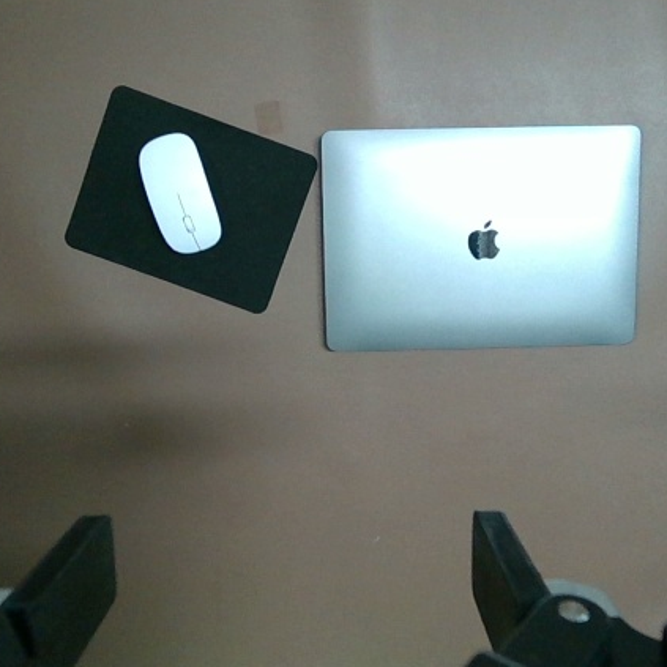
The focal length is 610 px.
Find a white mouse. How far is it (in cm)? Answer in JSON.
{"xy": [174, 177], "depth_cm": 56.4}
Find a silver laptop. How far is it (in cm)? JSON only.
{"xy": [472, 237], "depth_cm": 58.6}
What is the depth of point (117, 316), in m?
0.602
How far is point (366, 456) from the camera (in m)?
0.619
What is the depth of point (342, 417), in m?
0.614
